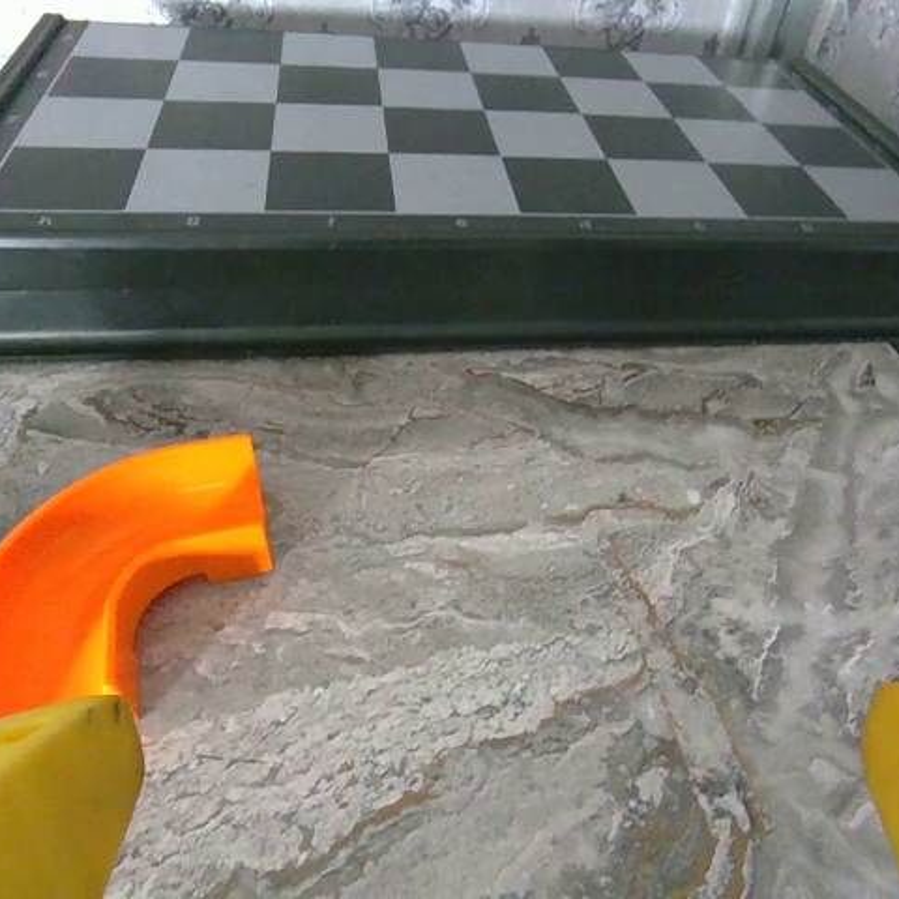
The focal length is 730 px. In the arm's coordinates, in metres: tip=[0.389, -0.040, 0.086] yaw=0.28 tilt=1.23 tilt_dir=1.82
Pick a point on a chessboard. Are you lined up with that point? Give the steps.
Chessboard: pixel (456, 169)
Where the gripper would land if lowered vertically: (473, 881)
Gap right in the picture ≈ -0.011 m
Gap up in the picture ≈ 0.205 m
Picture right, in the arm's axes = (cos(yaw), sin(yaw)) = (cos(0.28), sin(0.28)) = (0.961, 0.276)
Picture up, in the arm's axes = (-sin(yaw), cos(yaw)) = (-0.276, 0.961)
Move = gap right × picture right + gap up × picture up = -0.011 × (0.961, 0.276) + 0.205 × (-0.276, 0.961) = (-0.067, 0.194) m
Target = tip + move = (0.389, -0.040) + (-0.067, 0.194) = (0.322, 0.154) m
Length of the move = √((-0.067)² + 0.194²) = 0.205 m
Lined up (within 0.02 m)? 0.205 ≥ 0.02, so no
